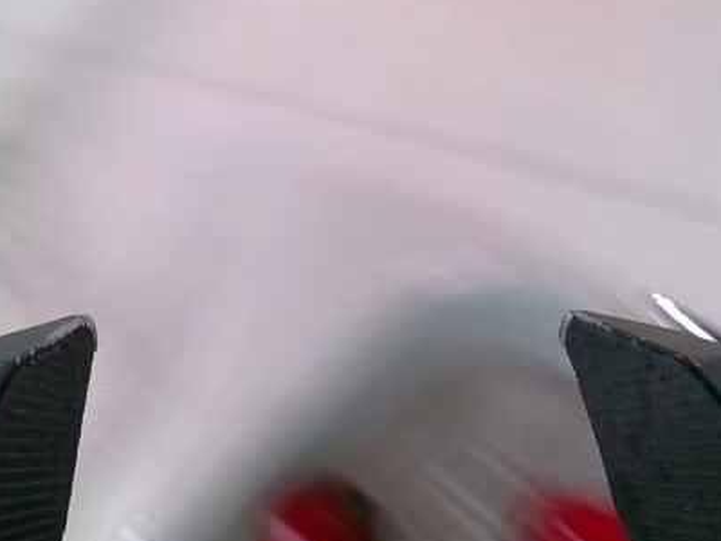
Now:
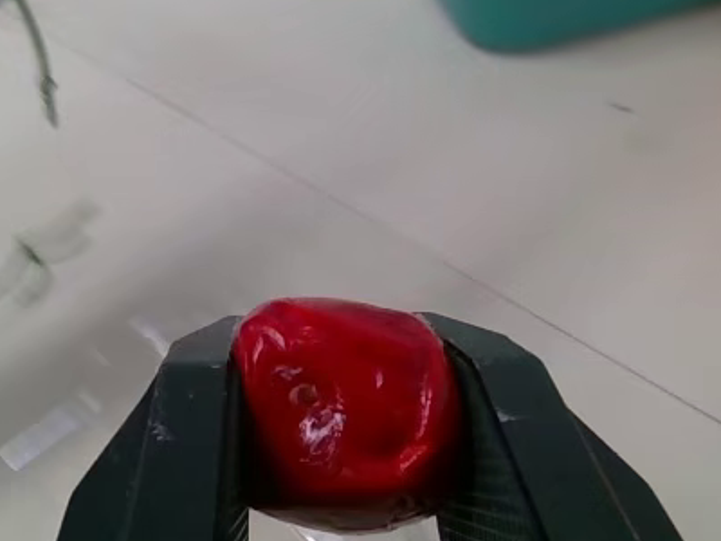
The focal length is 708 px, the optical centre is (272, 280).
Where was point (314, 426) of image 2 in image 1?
moved
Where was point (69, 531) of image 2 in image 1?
on the gripper
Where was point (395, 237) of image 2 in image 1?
out of view
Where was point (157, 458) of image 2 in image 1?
on the gripper
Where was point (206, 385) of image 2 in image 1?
on the gripper
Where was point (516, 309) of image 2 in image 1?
[107, 62]
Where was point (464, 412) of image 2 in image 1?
on the gripper
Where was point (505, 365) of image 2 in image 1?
on the gripper
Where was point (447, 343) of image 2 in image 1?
on the gripper
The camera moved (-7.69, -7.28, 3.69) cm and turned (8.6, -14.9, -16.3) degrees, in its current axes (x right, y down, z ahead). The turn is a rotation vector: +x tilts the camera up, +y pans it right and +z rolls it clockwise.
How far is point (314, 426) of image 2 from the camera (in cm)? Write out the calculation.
In image 1: it moved, so can't triangulate
Estimated depth ≈ 7.2 cm
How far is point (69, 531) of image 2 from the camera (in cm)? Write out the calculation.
In image 1: it moves with the camera, so can't triangulate
Estimated depth ≈ 6.1 cm
